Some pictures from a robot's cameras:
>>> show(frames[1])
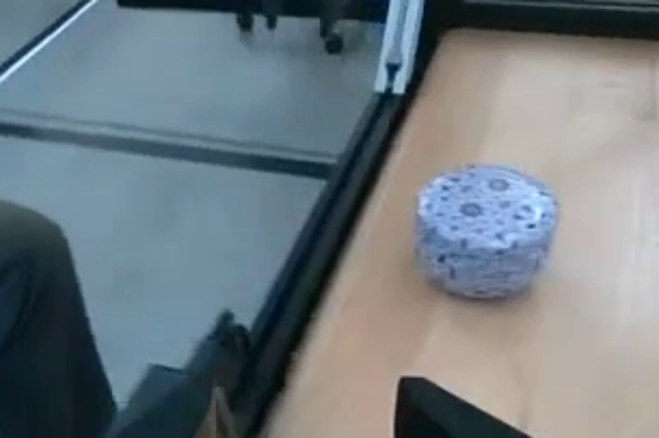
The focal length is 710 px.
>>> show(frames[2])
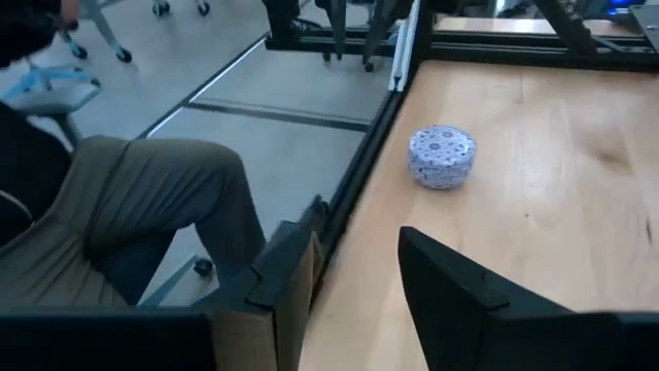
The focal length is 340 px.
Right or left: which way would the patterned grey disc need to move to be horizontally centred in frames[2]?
Left.

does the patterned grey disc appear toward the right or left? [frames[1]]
Right.

